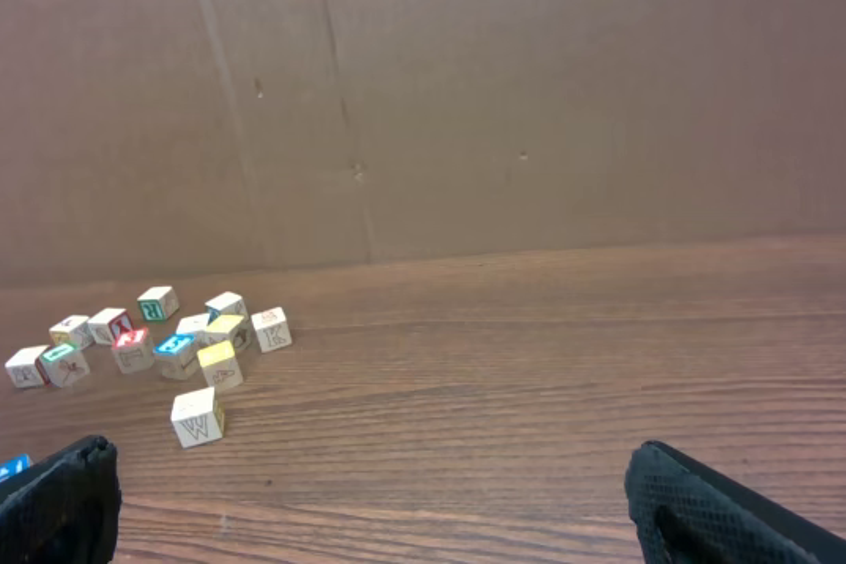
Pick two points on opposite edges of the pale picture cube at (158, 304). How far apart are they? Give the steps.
Real size ≈ 4.3 cm
Endpoints: (139, 304), (178, 304)
Size in pixels = 178 - 139 = 39 px
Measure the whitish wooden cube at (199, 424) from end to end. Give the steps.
Real size ≈ 4.0 cm
Endpoints: (191, 392), (204, 442)
Size in pixels = √((204 - 191)² + (442 - 392)²) = 52 px
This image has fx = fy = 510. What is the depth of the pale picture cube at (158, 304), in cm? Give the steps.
Distance = focal length · real size / size in pixels = 510 · 4.3 / 39 = 56.2 cm
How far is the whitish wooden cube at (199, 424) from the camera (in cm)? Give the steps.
Distance = focal length · real size / size in pixels = 510 · 4.0 / 52 = 39.2 cm
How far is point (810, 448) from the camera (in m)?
0.30
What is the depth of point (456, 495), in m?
0.31
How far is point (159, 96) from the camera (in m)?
0.62
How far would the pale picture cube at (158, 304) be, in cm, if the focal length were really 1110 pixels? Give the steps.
Distance = focal length · real size / size in pixels = 1110 · 4.3 / 39 = 122.4 cm
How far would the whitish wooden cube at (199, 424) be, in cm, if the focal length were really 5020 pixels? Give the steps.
Distance = focal length · real size / size in pixels = 5020 · 4.0 / 52 = 386.2 cm
